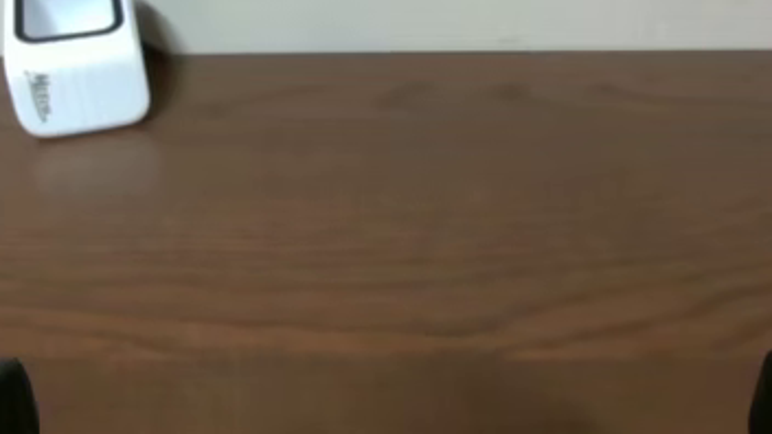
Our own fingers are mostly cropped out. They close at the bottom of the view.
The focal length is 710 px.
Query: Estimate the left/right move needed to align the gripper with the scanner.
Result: Roughly 0.208 meters to the left for the scanner.
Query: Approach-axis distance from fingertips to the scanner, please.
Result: Something like 0.392 meters.
